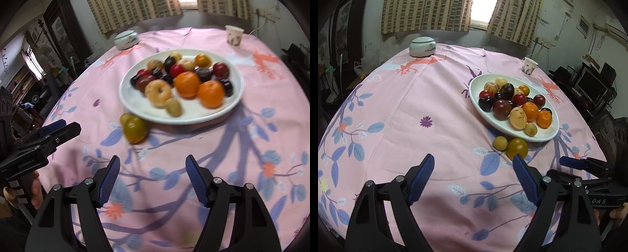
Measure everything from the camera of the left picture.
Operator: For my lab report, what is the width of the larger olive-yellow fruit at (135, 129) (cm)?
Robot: 4 cm
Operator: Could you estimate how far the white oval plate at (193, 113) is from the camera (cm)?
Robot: 18 cm
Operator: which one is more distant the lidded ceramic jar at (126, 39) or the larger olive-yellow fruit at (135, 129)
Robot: the lidded ceramic jar
